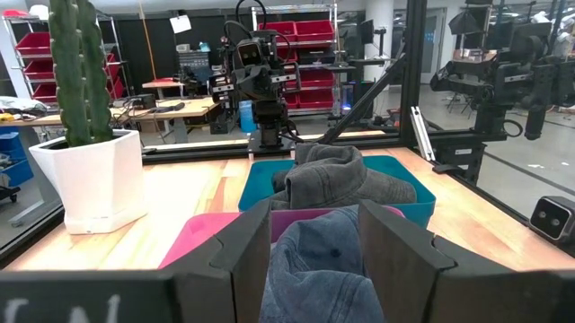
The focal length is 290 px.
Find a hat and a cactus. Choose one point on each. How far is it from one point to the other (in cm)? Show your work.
Hat: pixel (330, 180), depth ≈ 36.9 cm
Cactus: pixel (83, 95), depth ≈ 43.8 cm
Difference in the image plane ≈ 38.7 cm
Depth difference = 43.8 − 36.9 = 6.9 cm
Distance = √(difference in the image plane² + depth difference²) = √(38.7² + 6.9²) = 39.3 cm
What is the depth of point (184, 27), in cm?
422.9
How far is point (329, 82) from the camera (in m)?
3.929
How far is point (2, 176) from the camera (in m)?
2.686
